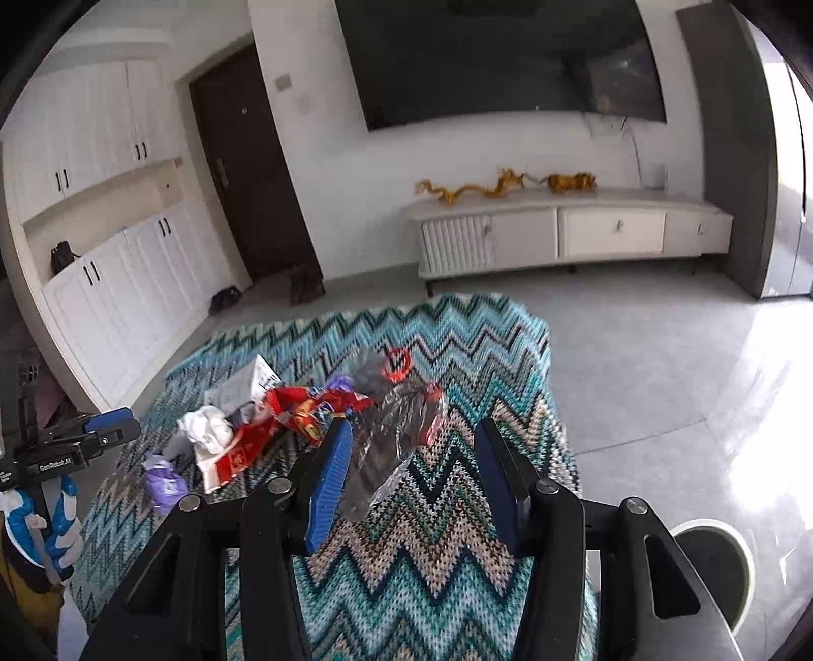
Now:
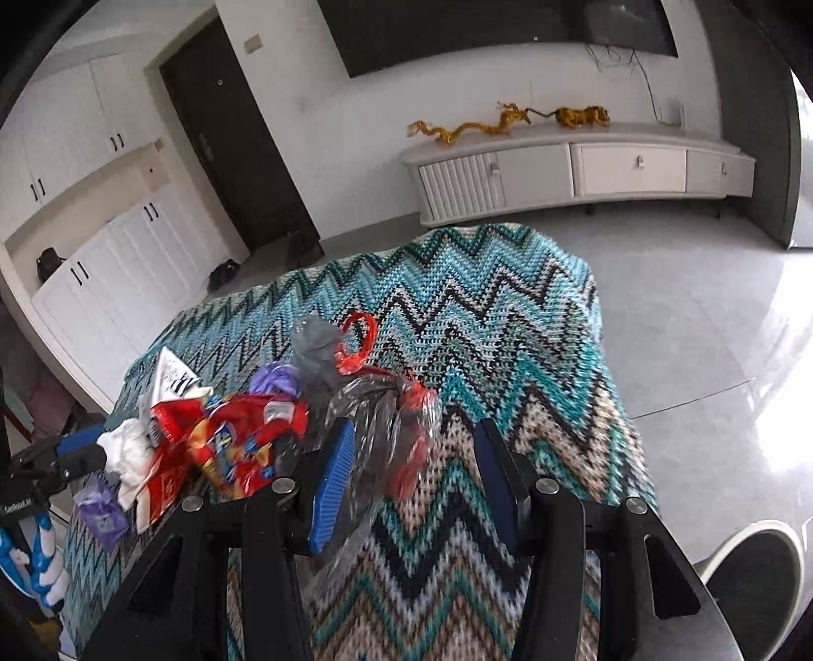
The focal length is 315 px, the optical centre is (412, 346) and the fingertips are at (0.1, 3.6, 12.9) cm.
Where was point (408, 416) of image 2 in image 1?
[431, 404]
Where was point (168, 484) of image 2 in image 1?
[237, 457]
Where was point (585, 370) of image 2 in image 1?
[532, 396]
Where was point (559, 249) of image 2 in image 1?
[526, 314]
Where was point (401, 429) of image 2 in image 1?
[427, 411]
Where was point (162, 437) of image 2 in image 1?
[250, 417]
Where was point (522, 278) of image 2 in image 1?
[498, 333]
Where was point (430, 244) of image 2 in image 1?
[438, 305]
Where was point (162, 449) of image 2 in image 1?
[244, 428]
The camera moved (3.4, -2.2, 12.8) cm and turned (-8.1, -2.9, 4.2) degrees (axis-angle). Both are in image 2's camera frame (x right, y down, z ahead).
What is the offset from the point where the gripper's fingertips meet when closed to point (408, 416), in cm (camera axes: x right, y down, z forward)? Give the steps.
Match in image 1: (431, 404)
Lens distortion: small
Corrected for the turn = (431, 404) rotated by (8.1, 2.9, -4.2) degrees = (449, 357)
Disparity in y = 357 − 416 = -59 px
Pixels from centre = 357 − 346 = 11 px
Depth = (focal length × move down − pixels from centre × move ahead) / disparity = (315 × (-2.2) − 11 × 12.8) / (-59) = (-693 − 140.8) / (-59) = -833.8 / (-59) = 14.1 cm
Right of the camera = (x − centre x) × depth / focal length = (408 − 412) × 14.1 / 315 = -0.2 cm
Down from the camera = (y − centre y) × depth / focal length = (416 − 346) × 14.1 / 315 = 3.1 cm
Offset = (right, down, depth) − fingertips = (-0.2, 3.1, 14.1) − (0.1, 3.6, 12.9) = (-0.3, -0.5, 1.2) cm
Between the fingers? maybe
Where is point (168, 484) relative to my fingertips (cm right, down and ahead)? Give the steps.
Match in image 1: (237, 457)
Lens distortion: too large to triangulate
Depth by eye ≈ 16.3 cm
Right of the camera ≈ -18.0 cm
Down from the camera ≈ 10.3 cm
Offset = (right, down, depth) − fingertips = (-18.0, 10.3, 16.3) − (0.1, 3.6, 12.9) = (-18.1, 6.7, 3.4) cm
Between the fingers? no
